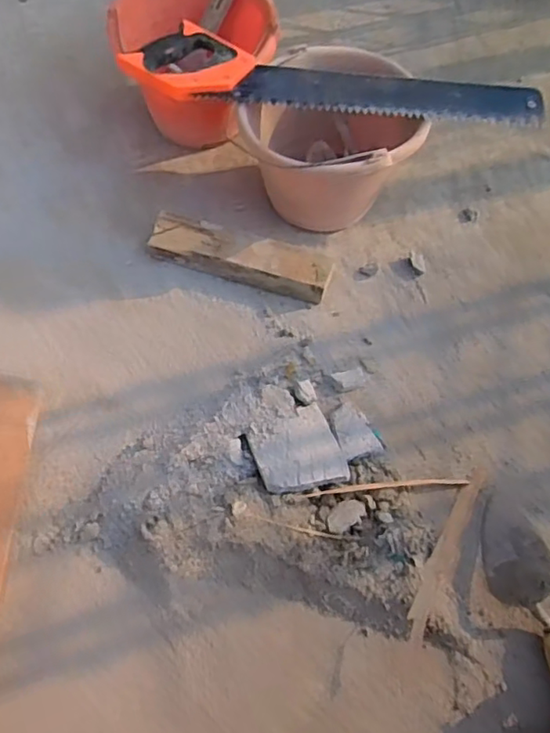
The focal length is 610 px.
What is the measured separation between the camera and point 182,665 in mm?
650

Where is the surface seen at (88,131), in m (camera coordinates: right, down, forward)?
(-0.312, -0.393, 1.030)

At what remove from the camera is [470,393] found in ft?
2.712

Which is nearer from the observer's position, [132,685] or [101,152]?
[132,685]

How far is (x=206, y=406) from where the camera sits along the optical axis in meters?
0.778

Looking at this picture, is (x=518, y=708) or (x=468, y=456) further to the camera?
(x=468, y=456)

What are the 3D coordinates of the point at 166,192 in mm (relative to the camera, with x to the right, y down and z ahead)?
(-171, -274, 966)

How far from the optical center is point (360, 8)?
3.954ft

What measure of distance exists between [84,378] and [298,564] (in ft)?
1.235

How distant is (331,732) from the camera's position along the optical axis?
62.9 centimetres

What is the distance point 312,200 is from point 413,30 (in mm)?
528

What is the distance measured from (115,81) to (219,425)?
708 millimetres

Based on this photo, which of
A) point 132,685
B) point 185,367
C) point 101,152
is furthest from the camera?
point 101,152

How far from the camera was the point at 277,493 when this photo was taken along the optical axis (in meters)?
0.718

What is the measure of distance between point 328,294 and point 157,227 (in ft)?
0.877

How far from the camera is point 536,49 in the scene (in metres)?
1.158

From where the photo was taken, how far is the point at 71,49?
1138 millimetres

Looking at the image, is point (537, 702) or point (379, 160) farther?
point (379, 160)

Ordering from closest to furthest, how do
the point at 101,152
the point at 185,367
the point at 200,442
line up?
the point at 200,442
the point at 185,367
the point at 101,152

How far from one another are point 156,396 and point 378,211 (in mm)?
464

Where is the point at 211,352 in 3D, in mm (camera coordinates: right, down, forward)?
(-86, -20, 832)

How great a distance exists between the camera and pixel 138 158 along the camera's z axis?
100.7cm

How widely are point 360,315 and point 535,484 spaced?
0.324 m
